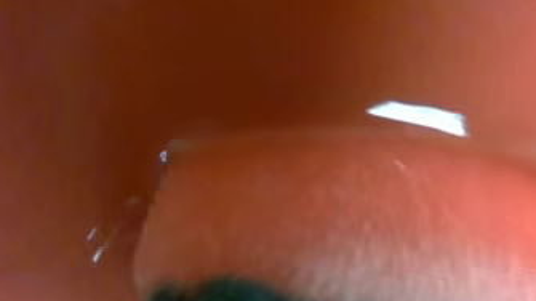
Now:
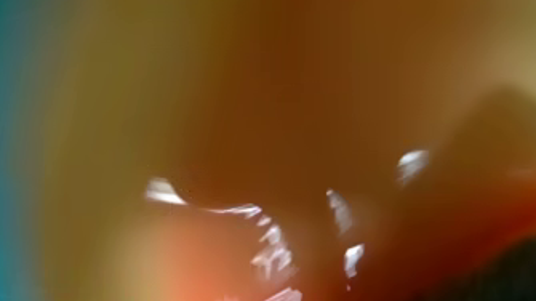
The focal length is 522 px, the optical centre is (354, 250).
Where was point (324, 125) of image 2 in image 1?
out of view
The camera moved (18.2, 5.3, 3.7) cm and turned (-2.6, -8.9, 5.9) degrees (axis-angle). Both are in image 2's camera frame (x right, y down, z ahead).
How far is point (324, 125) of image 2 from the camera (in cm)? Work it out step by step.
Match in image 1: out of view, so can't triangulate
Depth by eye ≈ 8.6 cm
